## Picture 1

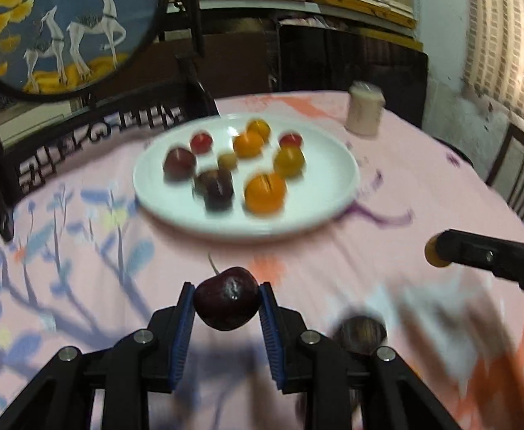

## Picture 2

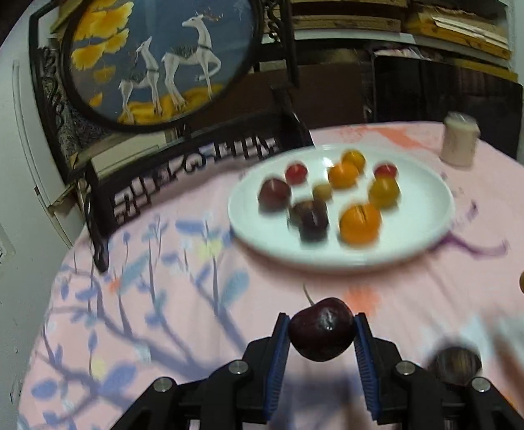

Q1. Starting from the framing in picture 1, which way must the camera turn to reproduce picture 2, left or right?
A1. Left.

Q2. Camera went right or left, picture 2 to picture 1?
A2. Right.

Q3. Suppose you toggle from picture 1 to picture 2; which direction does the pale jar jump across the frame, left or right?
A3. Right.

